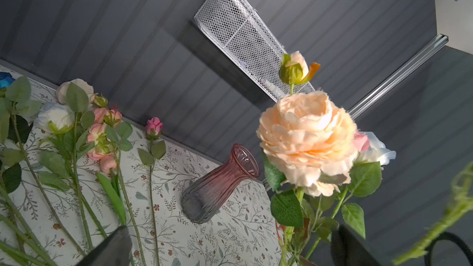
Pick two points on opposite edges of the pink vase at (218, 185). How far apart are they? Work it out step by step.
Real size: about 22.6 cm
Endpoints: (186, 215), (252, 155)
Size in the image = sqrt((252 - 186)^2 + (215 - 155)^2) = 89 px
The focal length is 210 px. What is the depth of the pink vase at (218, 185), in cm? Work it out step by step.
Depth = focal length * real size / size in the image = 210 * 22.6 / 89 = 53.3 cm
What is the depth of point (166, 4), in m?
0.51
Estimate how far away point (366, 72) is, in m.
0.82
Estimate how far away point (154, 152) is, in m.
0.59
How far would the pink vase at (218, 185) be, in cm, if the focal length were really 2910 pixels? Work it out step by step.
Depth = focal length * real size / size in the image = 2910 * 22.6 / 89 = 738.9 cm
